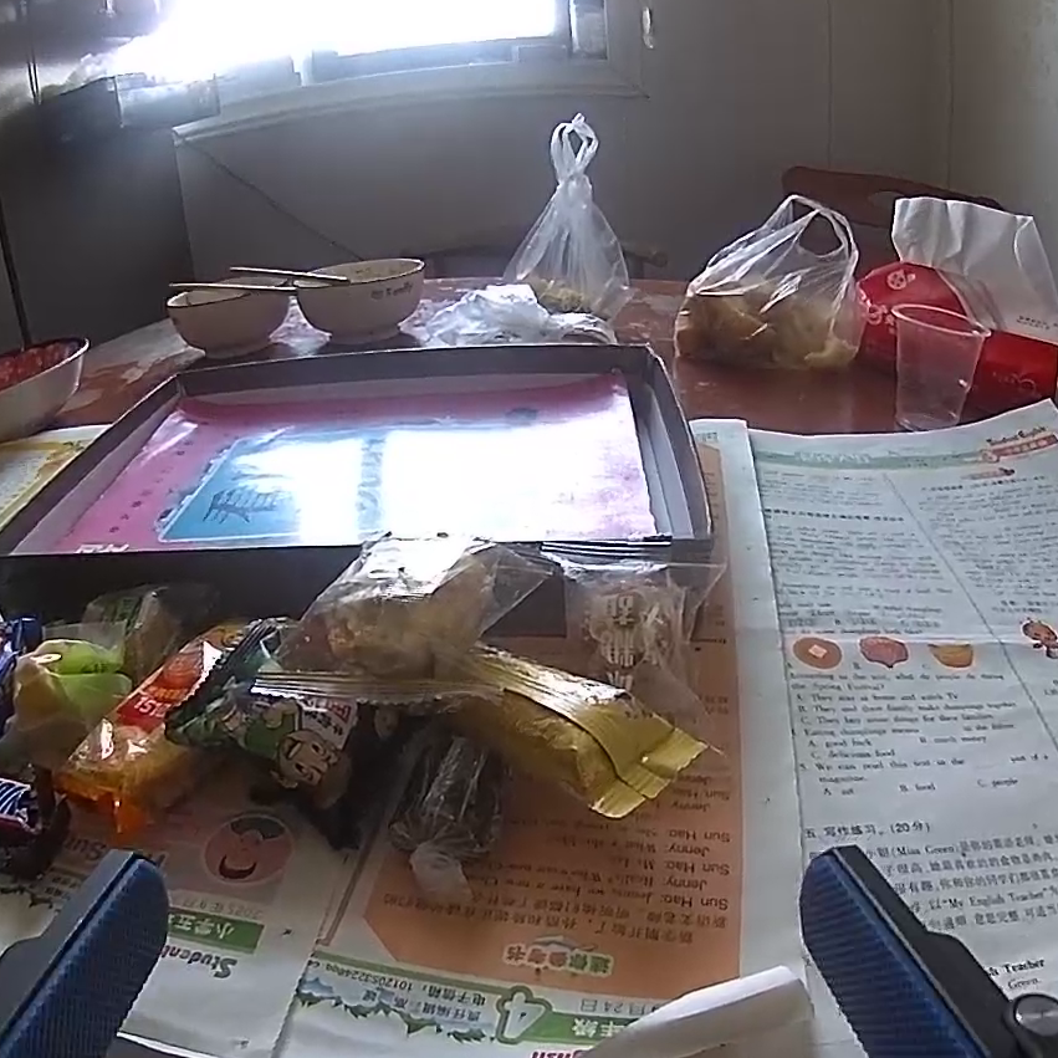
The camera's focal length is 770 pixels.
Query: Which would use up less space in a suitcase: the gold wrapper at (575, 732) or the crisp bag at (768, 301)?
Result: the gold wrapper
Query: Does the crisp bag at (768, 301) need a bigger clear spot on the shelf than the gold wrapper at (575, 732) before the robot sets it down?
Result: yes
Query: In photo terms, if a rope tied to the crisp bag at (768, 301) is pulled rightwards, does the crisp bag at (768, 301) move away from the centre or toward the centre?
Result: away from the centre
Query: If each half of the frame held a separate inventory, which half's inventory, right or left, would contain the crisp bag at (768, 301)?
Result: right
